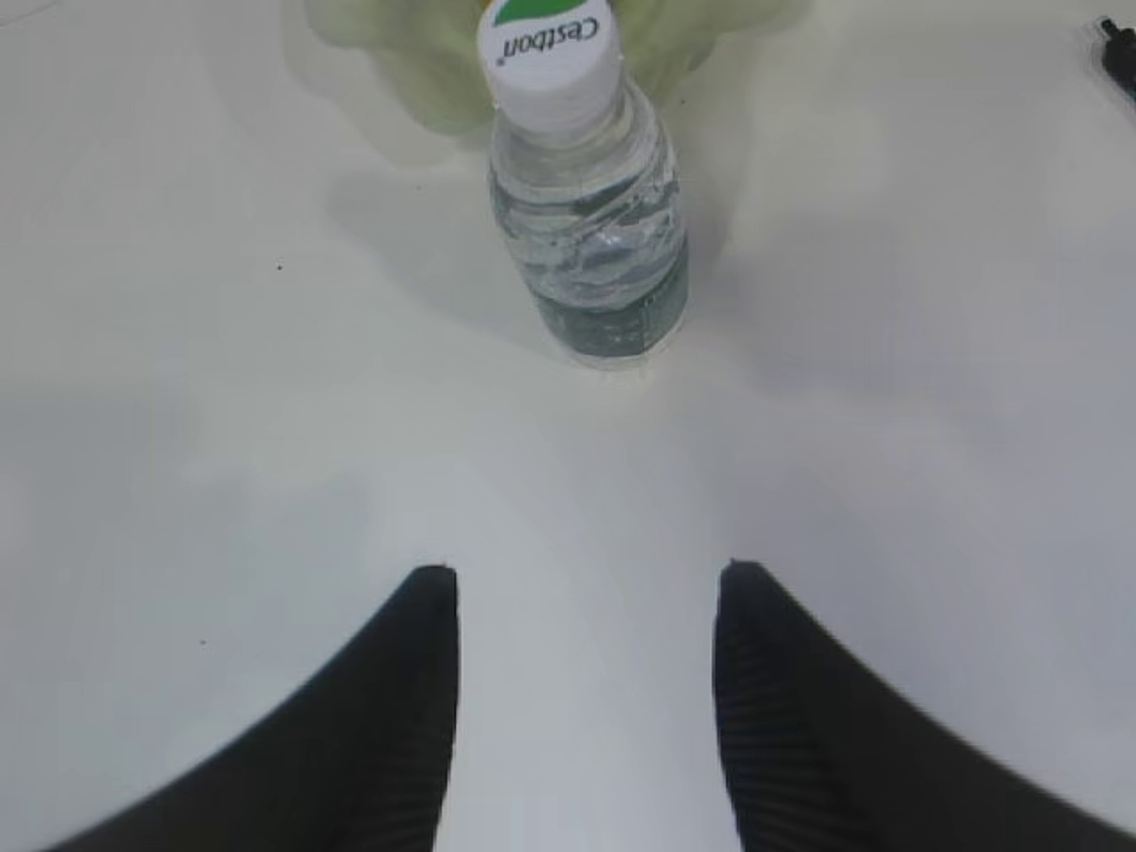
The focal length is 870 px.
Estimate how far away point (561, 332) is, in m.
0.319
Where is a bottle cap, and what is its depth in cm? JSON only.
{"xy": [551, 52], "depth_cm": 19.2}
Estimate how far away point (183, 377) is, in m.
0.386
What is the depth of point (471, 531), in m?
0.349
